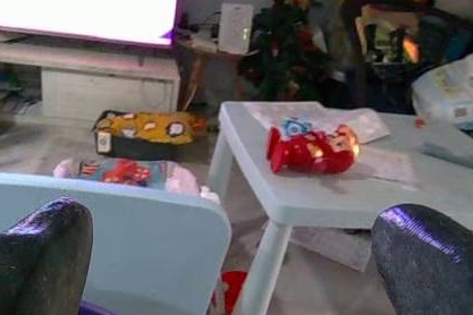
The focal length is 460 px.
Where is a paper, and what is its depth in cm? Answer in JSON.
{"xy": [370, 128], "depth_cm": 117.2}
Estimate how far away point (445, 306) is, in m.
0.08
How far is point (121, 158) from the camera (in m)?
1.77
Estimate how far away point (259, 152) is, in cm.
102.2
